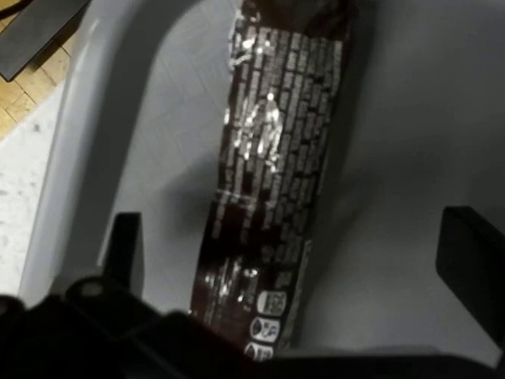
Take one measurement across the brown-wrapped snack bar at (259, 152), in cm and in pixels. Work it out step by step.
True size ~ 2.7 cm
Endpoints: (221, 145), (323, 166)
Size in the image = sqrt((323 - 221)**2 + (166 - 145)**2) = 104 px
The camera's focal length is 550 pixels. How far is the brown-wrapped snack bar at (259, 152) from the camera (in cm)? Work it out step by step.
Depth = focal length * true size / size in the image = 550 * 2.7 / 104 = 14.3 cm
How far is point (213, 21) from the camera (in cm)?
16.1
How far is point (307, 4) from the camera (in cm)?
13.3
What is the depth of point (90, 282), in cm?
11.4
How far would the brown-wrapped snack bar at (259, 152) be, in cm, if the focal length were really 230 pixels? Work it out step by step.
Depth = focal length * true size / size in the image = 230 * 2.7 / 104 = 6.0 cm
